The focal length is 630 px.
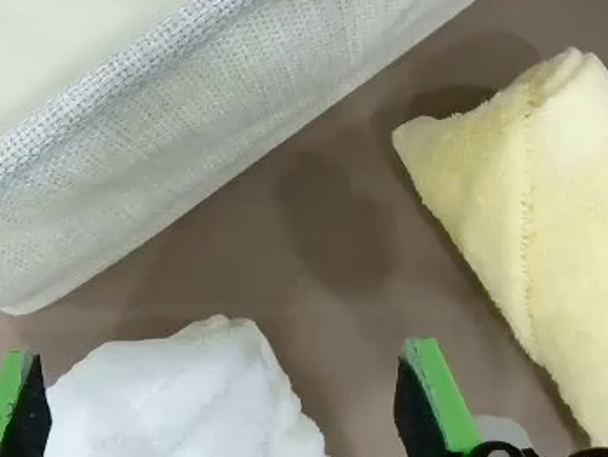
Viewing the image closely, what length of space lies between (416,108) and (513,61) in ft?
0.158

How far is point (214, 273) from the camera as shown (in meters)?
0.242

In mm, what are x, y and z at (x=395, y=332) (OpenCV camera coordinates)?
(36, 41, 243)

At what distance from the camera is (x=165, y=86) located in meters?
0.120

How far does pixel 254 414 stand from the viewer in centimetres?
17.9

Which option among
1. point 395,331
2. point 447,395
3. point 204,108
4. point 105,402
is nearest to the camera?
point 447,395

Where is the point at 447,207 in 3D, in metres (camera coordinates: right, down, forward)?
(0.047, -0.006, 0.204)

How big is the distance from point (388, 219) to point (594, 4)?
0.450ft

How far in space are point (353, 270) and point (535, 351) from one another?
7.7 centimetres

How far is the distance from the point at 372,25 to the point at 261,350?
0.100 m

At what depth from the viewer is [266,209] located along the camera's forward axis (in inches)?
9.60

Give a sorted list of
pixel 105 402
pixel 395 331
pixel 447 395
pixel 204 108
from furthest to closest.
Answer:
pixel 395 331 > pixel 105 402 > pixel 204 108 > pixel 447 395

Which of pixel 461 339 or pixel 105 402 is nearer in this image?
pixel 105 402

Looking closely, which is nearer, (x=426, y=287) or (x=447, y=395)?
(x=447, y=395)

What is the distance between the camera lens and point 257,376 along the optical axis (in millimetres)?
184

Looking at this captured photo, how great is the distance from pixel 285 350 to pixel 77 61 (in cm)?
14.5

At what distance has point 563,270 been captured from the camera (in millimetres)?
181

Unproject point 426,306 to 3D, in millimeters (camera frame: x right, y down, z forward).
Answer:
(48, 31, 243)

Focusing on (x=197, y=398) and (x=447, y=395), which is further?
(x=197, y=398)

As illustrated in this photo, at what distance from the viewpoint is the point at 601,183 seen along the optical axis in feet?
0.574

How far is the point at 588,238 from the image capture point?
17.7 cm

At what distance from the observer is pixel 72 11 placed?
9.58 inches

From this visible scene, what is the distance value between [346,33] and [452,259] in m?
0.118
